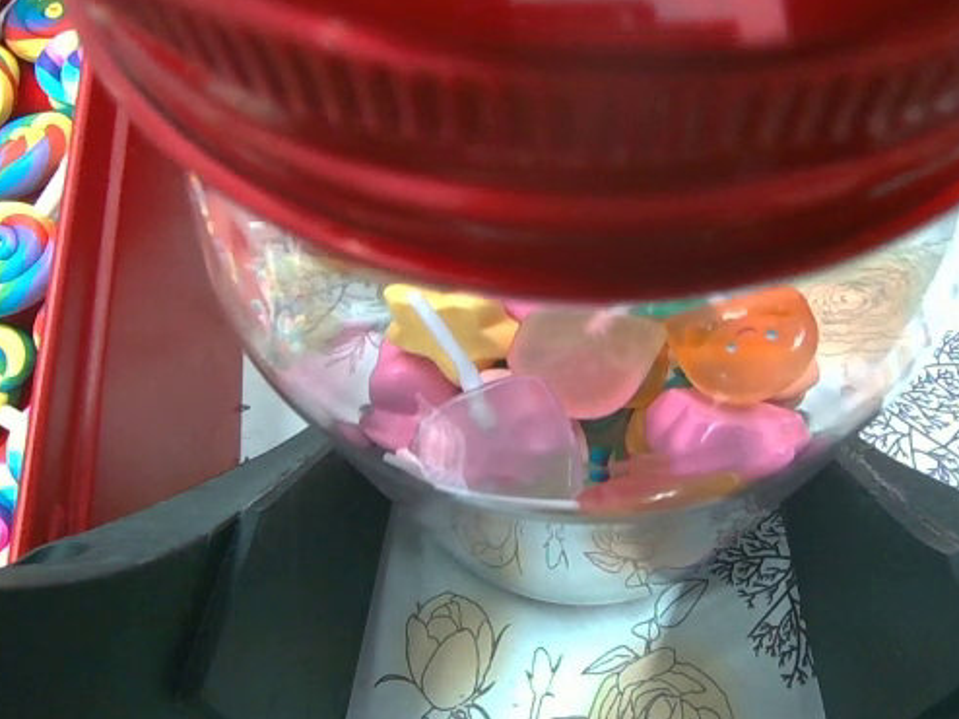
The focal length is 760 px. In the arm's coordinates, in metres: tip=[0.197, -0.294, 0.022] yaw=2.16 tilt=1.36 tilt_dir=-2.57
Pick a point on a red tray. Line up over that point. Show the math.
Red tray: pixel (134, 407)
Spot straight below the gripper: (583, 425)
Offset right in the picture ≈ -0.067 m
Offset up in the picture ≈ -0.013 m (as if seen from straight overhead; perspective puts the point's pixel above the landing spot)
Picture right, in the arm's axes = (cos(yaw), sin(yaw)) = (cos(2.16), sin(2.16)) = (-0.556, 0.831)
Picture up, in the arm's axes = (-sin(yaw), cos(yaw)) = (-0.831, -0.556)
Move = offset right × picture right + offset up × picture up = -0.067 × (-0.556, 0.831) + (-0.013) × (-0.831, -0.556) = (0.048, -0.048) m
Goal = tip + move = (0.197, -0.294) + (0.048, -0.048) = (0.245, -0.342) m
Length of the move = √(0.048² + (-0.048)²) = 0.068 m
Lined up already (within 0.02 m)? 0.068 ≥ 0.02, so no
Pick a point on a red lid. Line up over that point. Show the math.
Red lid: pixel (618, 72)
Spot straight below the gripper: (583, 425)
Offset right in the picture ≈ -0.004 m
Offset up in the picture ≈ -0.022 m (as if seen from straight overhead; perspective puts the point's pixel above the landing spot)
Picture right, in the arm's axes = (cos(yaw), sin(yaw)) = (cos(2.16), sin(2.16)) = (-0.556, 0.831)
Picture up, in the arm's axes = (-sin(yaw), cos(yaw)) = (-0.831, -0.556)
Move = offset right × picture right + offset up × picture up = -0.004 × (-0.556, 0.831) + (-0.022) × (-0.831, -0.556) = (0.021, 0.009) m
Goal = tip + move = (0.197, -0.294) + (0.021, 0.009) = (0.218, -0.285) m
Length of the move = √(0.021² + 0.009²) = 0.023 m
Lined up already (within 0.02 m)? 0.023 ≥ 0.02, so no
